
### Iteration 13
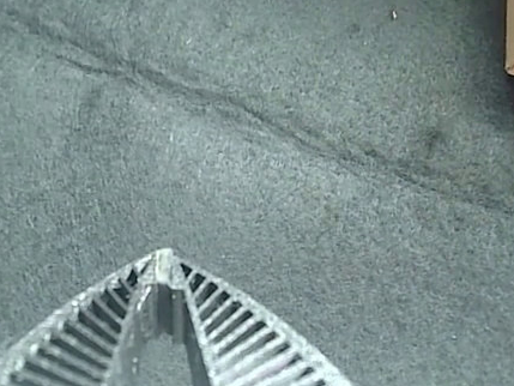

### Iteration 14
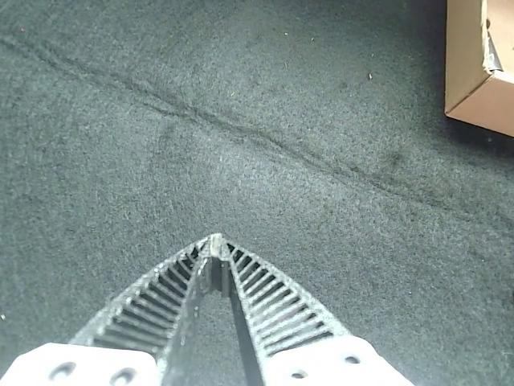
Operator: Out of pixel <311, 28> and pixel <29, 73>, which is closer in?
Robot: pixel <29, 73>
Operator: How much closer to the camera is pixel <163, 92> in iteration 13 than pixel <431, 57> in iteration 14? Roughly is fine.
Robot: 5 cm
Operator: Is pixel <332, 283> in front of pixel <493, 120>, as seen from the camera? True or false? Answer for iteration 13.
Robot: true
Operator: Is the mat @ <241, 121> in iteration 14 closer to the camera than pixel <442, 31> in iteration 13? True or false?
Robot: true
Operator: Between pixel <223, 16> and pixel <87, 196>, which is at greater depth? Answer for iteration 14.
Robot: pixel <223, 16>
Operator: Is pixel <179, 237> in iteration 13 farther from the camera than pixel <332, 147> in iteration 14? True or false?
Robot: false
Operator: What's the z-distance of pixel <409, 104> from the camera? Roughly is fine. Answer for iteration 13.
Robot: 21 cm
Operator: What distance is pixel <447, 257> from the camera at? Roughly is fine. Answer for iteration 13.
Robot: 19 cm
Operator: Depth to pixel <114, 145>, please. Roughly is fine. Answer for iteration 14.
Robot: 18 cm
